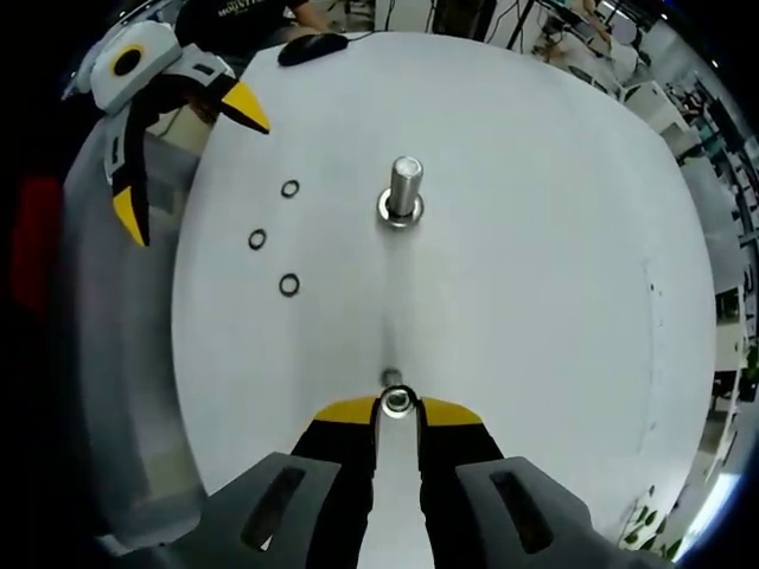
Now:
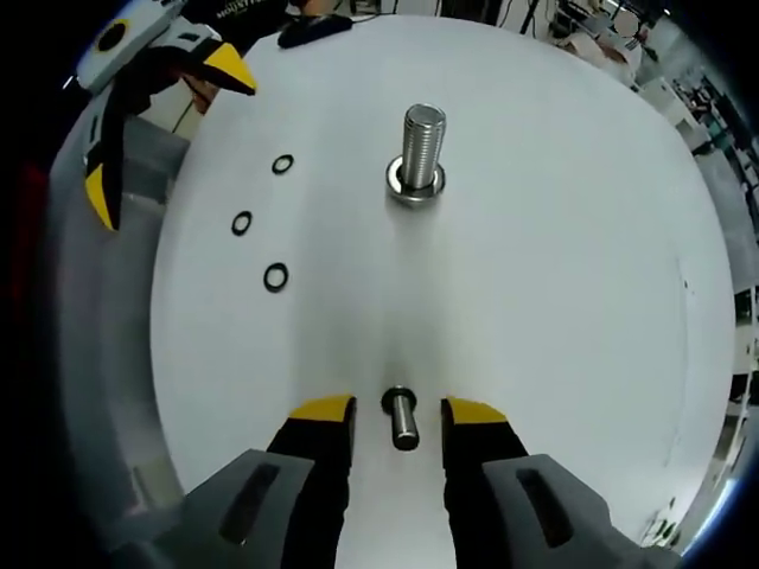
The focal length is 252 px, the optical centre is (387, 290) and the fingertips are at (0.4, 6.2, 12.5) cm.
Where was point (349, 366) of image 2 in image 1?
[349, 370]
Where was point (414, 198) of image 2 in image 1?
[399, 224]
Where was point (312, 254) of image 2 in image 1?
[318, 268]
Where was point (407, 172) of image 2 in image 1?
[393, 203]
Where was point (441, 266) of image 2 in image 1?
[421, 278]
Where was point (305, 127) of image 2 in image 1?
[307, 154]
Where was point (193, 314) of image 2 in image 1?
[214, 317]
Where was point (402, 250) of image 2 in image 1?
[391, 266]
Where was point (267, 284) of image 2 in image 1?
[281, 290]
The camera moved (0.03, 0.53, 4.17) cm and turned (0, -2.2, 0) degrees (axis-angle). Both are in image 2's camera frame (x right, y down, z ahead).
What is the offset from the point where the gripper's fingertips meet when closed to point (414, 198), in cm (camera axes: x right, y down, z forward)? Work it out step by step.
In image 1: (399, 224)
Lens distortion: too large to triangulate
Depth ≈ 14.0 cm
Right of the camera ≈ 1.6 cm
Down from the camera ≈ -5.4 cm
Offset = (right, down, depth) - fingertips = (1.6, -5.4, 14.0) - (0.4, 6.2, 12.5) = (1.2, -11.6, 1.5) cm
Is that point where the fingertips would close? no
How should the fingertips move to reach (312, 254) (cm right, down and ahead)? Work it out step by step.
In image 1: (318, 268)
Lens distortion: small
Without the rotation = (318, 268) rotated by (0, 2.2, 0) degrees = (328, 268)
Shift in x = 328 - 312 = 16 px
Pixels from centre = 328 - 387 = -59 px
Depth = (focal length · move right - pixels from centre · move ahead) / shift = (252 · 0.03 - (-59) · 4.17) / 16 = (7.56 - (-246.03)) / 16 = 253.59 / 16 = 15.8 cm
Right of the camera ≈ -4.9 cm
Down from the camera ≈ -2.4 cm
Offset = (right, down, depth) - fingertips = (-4.9, -2.4, 15.8) - (0.4, 6.2, 12.5) = (-5.3, -8.6, 3.3) cm
Is that point where the fingertips would close? no
